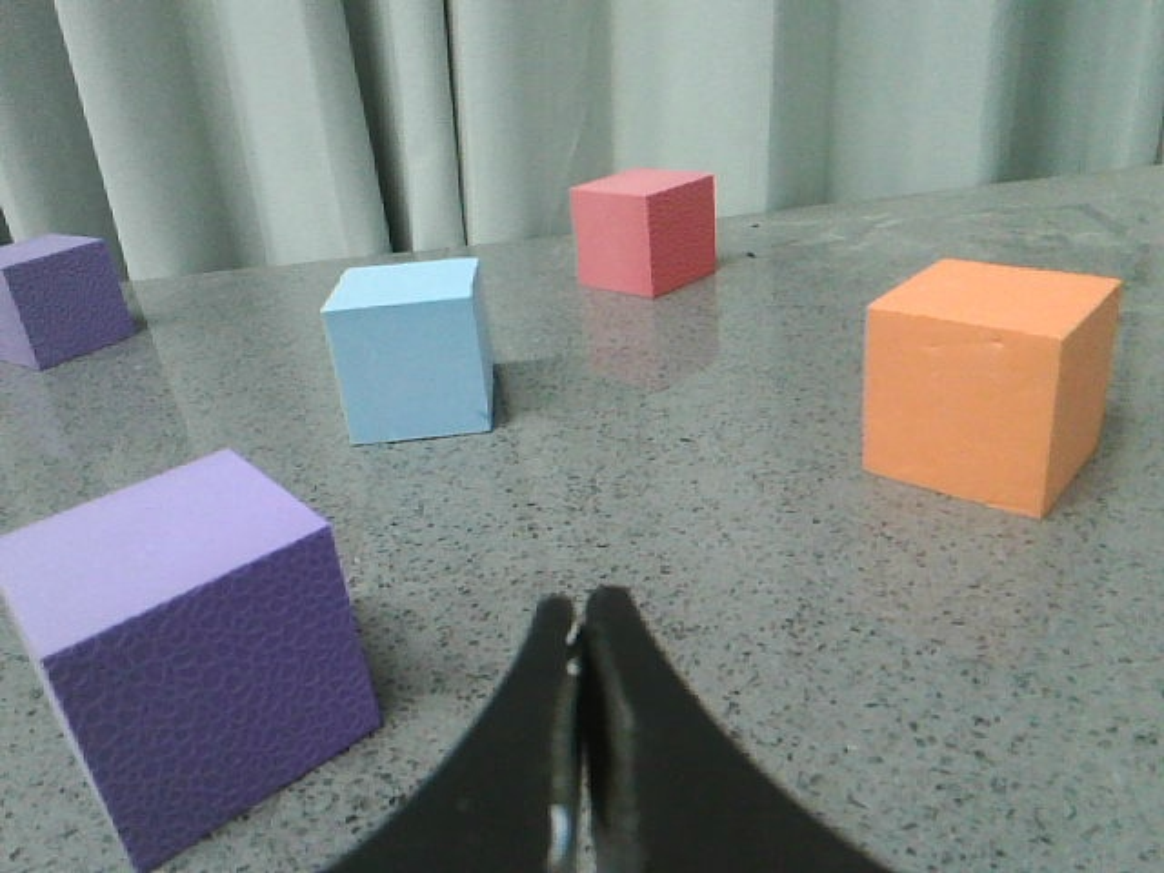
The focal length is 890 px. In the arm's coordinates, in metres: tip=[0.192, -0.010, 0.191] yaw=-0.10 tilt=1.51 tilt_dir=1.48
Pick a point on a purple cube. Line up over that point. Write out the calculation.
Purple cube: at (179, 608)
Spot straight below the gripper: below the picture
Offset right in the picture ≈ -0.088 m
Offset up in the picture ≈ 0.059 m
Picture right, in the arm's axes = (cos(yaw), sin(yaw)) = (cos(-0.10), sin(-0.10)) = (0.995, -0.100)
Picture up, in the arm's axes = (-sin(yaw), cos(yaw)) = (0.100, 0.995)
Move = offset right × picture right + offset up × picture up = -0.088 × (0.995, -0.100) + 0.059 × (0.100, 0.995) = (-0.082, 0.068) m
Goal = tip + move = (0.192, -0.010) + (-0.082, 0.068) = (0.110, 0.058) m
Distance to move = √((-0.082)² + 0.068²) = 0.107 m
Lined up already (within 0.02 m)? 0.107 ≥ 0.02, so no
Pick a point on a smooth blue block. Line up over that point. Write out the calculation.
Smooth blue block: at (402, 322)
Spot straight below the gripper: below the picture
Offset right in the picture ≈ -0.078 m
Offset up in the picture ≈ 0.248 m
Picture right, in the arm's axes = (cos(yaw), sin(yaw)) = (cos(-0.10), sin(-0.10)) = (0.995, -0.100)
Picture up, in the arm's axes = (-sin(yaw), cos(yaw)) = (0.100, 0.995)
Move = offset right × picture right + offset up × picture up = -0.078 × (0.995, -0.100) + 0.248 × (0.100, 0.995) = (-0.053, 0.255) m
Goal = tip + move = (0.192, -0.010) + (-0.053, 0.255) = (0.139, 0.245) m
Distance to move = √((-0.053)² + 0.255²) = 0.260 m
Lined up already (within 0.02 m)? 0.260 ≥ 0.02, so no
